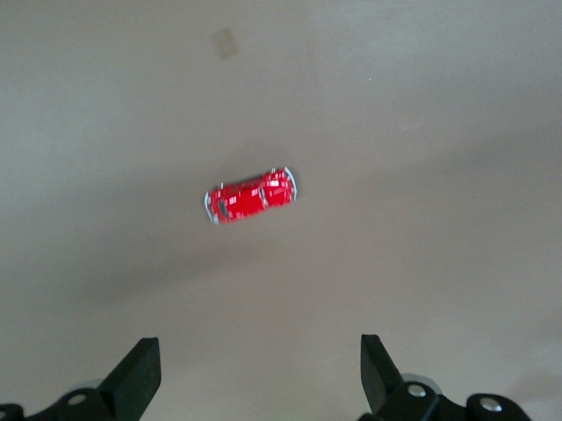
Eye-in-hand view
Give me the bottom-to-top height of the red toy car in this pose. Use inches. 1.1 inches
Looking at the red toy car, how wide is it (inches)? 1.8 inches
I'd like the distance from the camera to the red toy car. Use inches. 16.8 inches
